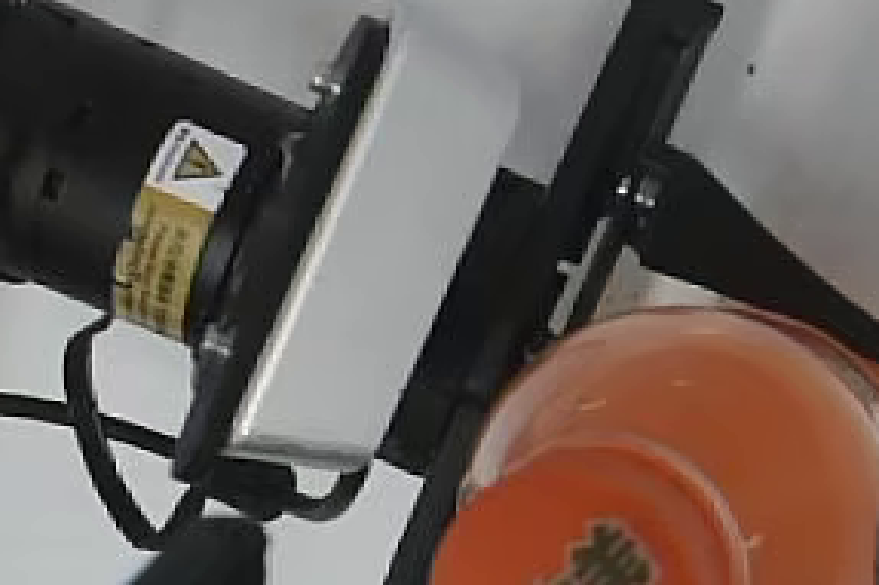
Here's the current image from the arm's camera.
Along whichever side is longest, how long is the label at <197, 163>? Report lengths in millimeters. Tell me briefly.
It's 50 millimetres long.

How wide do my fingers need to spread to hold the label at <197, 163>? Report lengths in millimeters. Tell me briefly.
It's about 17 millimetres across.

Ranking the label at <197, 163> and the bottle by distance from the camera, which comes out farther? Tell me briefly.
The label is more distant.

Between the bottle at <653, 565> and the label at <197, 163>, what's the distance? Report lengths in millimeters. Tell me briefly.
About 206 millimetres.

